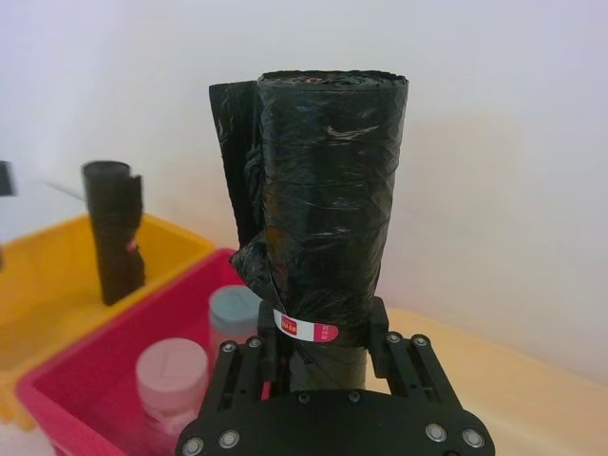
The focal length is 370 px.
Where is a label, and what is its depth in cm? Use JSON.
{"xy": [300, 330], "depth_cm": 14.3}
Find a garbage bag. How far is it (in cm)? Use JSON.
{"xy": [311, 138], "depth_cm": 10.6}
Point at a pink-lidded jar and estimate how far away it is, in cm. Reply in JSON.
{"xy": [172, 368], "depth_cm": 29.3}
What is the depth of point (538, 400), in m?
0.353
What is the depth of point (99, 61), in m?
0.548
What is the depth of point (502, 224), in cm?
35.6
